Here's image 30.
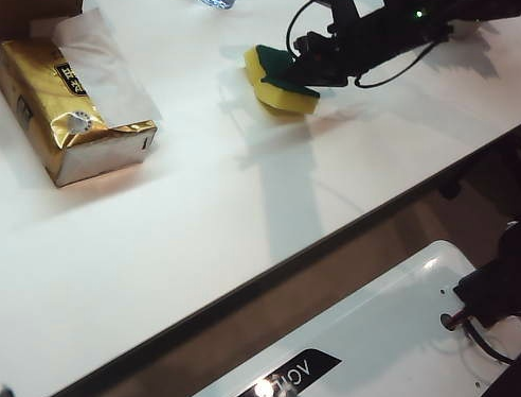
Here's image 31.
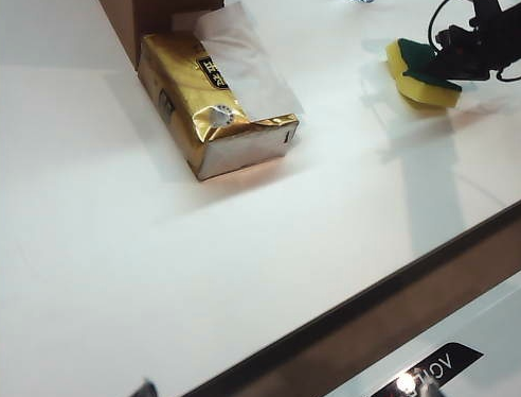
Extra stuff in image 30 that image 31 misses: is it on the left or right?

right

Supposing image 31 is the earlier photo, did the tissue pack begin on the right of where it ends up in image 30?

yes

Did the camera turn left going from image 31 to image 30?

no

